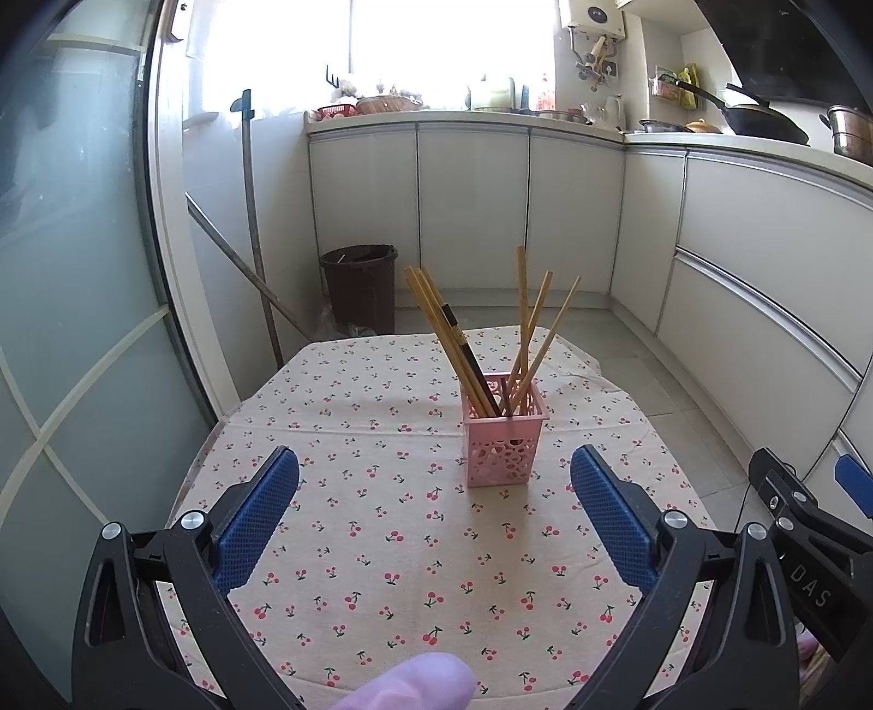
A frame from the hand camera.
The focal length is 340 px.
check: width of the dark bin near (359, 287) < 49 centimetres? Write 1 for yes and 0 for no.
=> 1
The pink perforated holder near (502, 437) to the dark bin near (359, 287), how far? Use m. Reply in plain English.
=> The segment joining the pink perforated holder near (502, 437) and the dark bin near (359, 287) has a length of 0.82 metres.
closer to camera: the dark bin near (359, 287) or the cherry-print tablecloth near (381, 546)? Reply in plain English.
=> In the depth comparison of the dark bin near (359, 287) and the cherry-print tablecloth near (381, 546), the closer one is the cherry-print tablecloth.
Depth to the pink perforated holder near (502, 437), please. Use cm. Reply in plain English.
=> The range from the camera to the pink perforated holder near (502, 437) is 30 centimetres.
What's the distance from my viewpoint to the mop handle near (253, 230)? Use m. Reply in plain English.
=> Seen from the camera, the mop handle near (253, 230) lies at a depth of 0.59 metres.
